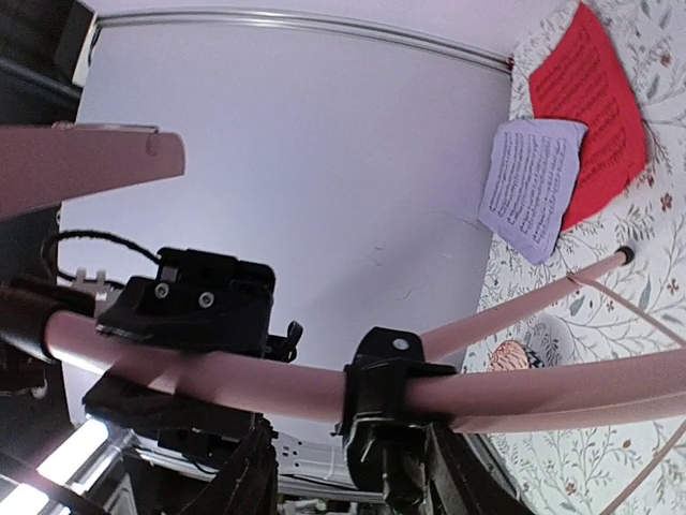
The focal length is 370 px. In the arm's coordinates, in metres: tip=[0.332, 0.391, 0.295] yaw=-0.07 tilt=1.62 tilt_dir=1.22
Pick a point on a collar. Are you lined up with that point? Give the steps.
Collar: pixel (388, 378)
Spot straight below the gripper: (349, 442)
Offset right in the picture ≈ 0.020 m
Offset up in the picture ≈ 0.006 m
Picture right, in the arm's axes = (cos(yaw), sin(yaw)) = (cos(-0.07), sin(-0.07)) = (0.998, -0.070)
Picture up, in the arm's axes = (-sin(yaw), cos(yaw)) = (0.070, 0.998)
Move = offset right * picture right + offset up * picture up = 0.020 * (0.998, -0.070) + 0.006 * (0.070, 0.998) = (0.020, 0.005) m
Goal = tip + move = (0.332, 0.391) + (0.020, 0.005) = (0.352, 0.396) m
Length of the move = sqrt(0.020^2 + 0.005^2) = 0.021 m
Lined up (within 0.02 m)? 0.021 >= 0.02, so no
